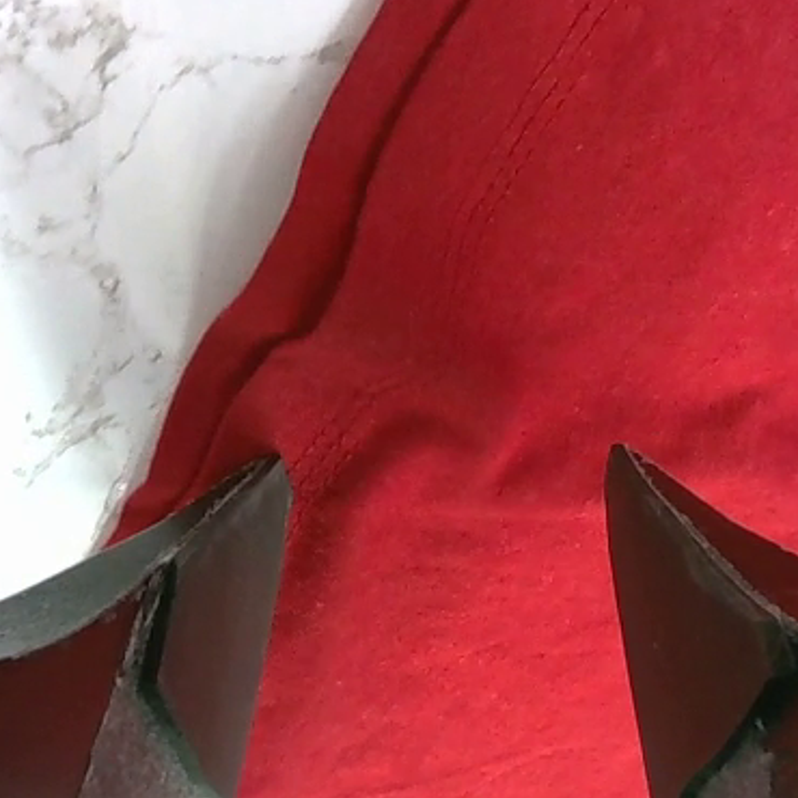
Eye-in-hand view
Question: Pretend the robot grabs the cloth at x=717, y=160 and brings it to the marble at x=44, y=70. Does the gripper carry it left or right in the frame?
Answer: Left.

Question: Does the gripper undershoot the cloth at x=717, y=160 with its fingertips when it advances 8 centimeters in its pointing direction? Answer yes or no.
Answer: No.

